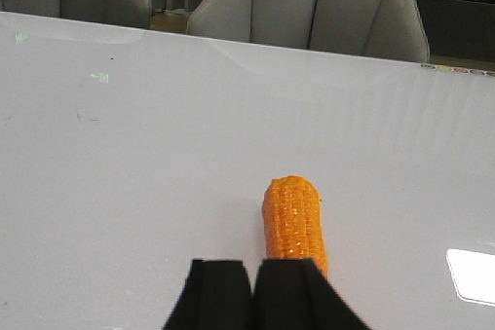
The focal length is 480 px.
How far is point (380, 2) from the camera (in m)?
0.969
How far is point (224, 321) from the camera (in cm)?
8.8
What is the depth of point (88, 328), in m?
0.303
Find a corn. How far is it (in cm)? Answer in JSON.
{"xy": [290, 208], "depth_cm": 36.5}
